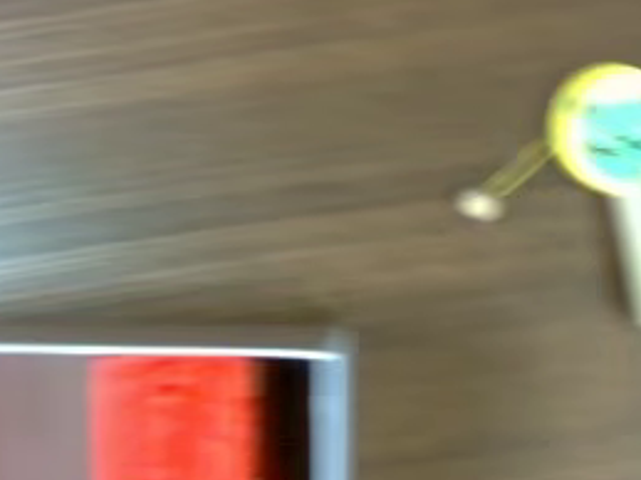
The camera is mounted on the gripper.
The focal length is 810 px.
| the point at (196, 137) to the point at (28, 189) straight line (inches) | 3 |
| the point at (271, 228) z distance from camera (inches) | 12 |
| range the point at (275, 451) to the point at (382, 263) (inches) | 3 |
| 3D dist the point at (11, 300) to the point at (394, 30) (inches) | 7 |
